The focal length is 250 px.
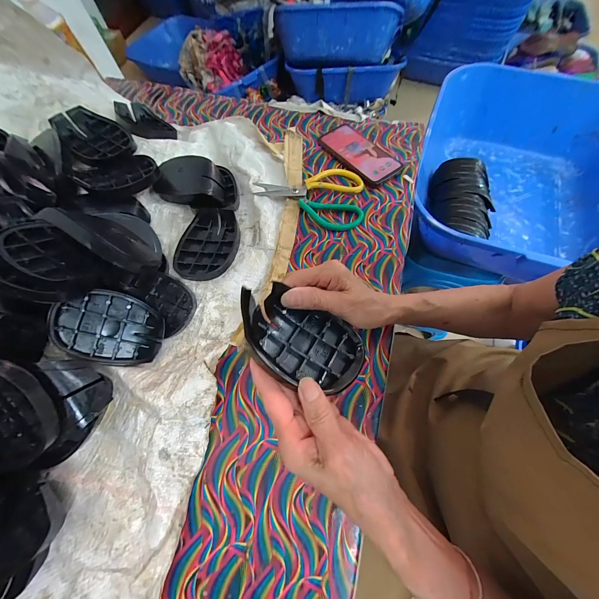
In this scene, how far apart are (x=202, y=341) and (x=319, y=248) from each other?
22.4 centimetres

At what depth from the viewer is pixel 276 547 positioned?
264 mm

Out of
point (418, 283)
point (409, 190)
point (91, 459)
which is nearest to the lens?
point (91, 459)

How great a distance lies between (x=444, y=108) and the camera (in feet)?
2.560

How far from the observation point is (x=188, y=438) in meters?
0.293

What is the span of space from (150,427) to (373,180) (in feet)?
1.612

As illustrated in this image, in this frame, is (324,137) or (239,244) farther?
(324,137)

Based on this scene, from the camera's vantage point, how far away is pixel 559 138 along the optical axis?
0.782 m

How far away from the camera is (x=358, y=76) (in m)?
1.415

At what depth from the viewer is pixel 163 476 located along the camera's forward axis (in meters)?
0.284

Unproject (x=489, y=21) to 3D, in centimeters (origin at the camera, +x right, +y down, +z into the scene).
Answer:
(121.6, -177.9, 163.0)

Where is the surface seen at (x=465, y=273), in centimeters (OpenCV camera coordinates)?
(43.4, -6.8, 66.8)

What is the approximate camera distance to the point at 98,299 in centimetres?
32.0

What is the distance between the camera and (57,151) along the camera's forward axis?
379mm

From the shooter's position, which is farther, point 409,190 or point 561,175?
point 561,175

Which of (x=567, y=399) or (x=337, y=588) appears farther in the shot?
(x=337, y=588)

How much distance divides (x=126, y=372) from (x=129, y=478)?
11.9cm

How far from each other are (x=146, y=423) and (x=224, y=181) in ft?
1.291

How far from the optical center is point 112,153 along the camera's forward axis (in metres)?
0.412

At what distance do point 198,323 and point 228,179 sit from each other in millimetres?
268

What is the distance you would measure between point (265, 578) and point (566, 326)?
0.381 metres

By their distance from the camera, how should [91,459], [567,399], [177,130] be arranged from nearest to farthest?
1. [567,399]
2. [91,459]
3. [177,130]

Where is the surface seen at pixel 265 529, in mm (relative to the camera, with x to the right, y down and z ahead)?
(-36, 244, 270)
